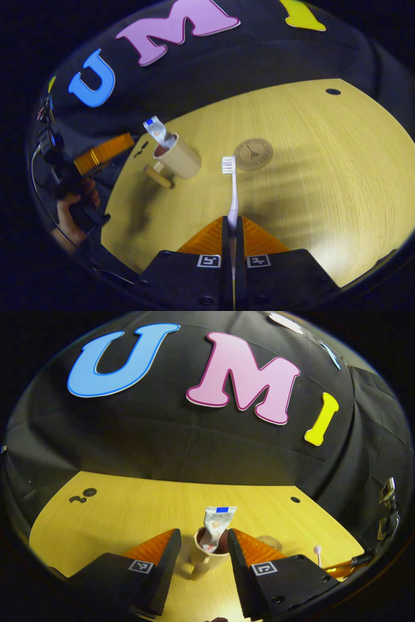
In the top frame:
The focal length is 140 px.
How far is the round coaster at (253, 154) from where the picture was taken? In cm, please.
28.6 cm.
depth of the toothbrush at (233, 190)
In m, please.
0.144 m.
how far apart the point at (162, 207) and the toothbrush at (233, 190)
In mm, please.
260 mm.
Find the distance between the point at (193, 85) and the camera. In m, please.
0.451 m.
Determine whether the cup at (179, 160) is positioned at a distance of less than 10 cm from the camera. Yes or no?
No.
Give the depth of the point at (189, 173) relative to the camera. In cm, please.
33.3 cm.
